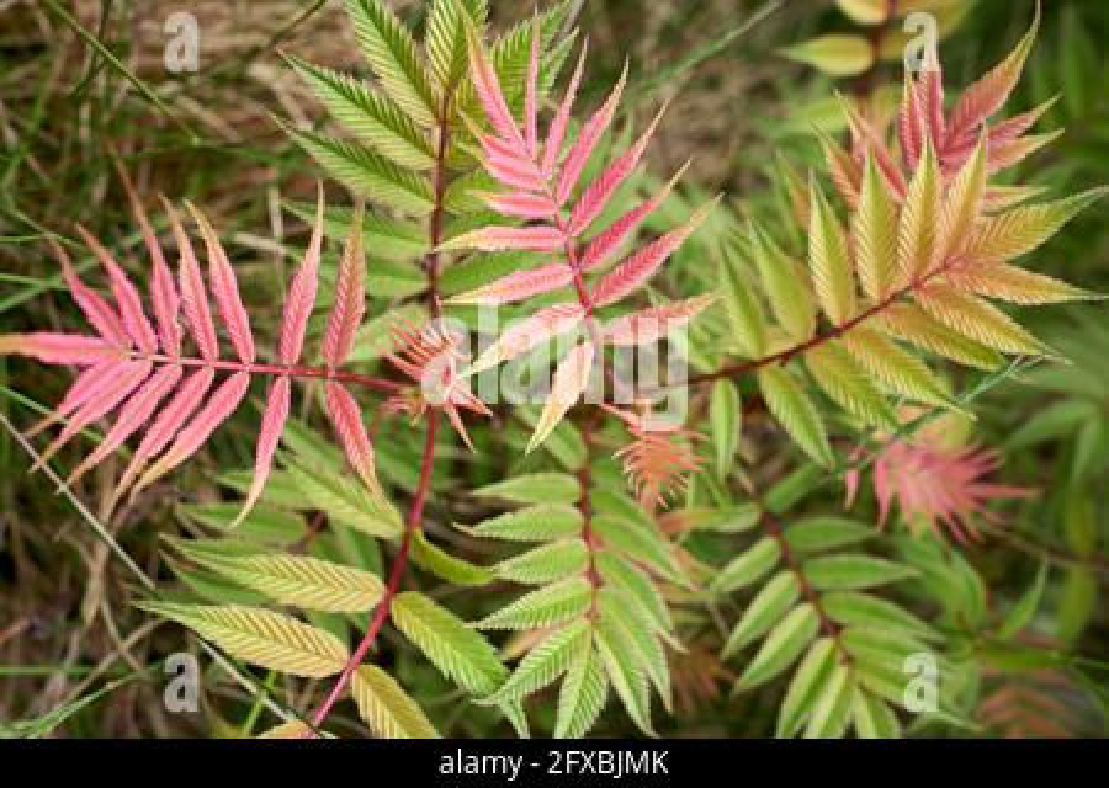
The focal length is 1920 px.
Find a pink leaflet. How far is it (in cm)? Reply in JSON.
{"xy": [158, 277], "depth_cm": 53.8}
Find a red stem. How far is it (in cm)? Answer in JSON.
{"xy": [427, 446], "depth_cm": 60.8}
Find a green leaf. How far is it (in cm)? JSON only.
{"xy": [292, 577], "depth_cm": 59.3}
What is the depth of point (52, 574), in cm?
74.0
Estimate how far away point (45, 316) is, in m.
0.722
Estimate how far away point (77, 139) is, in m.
0.741
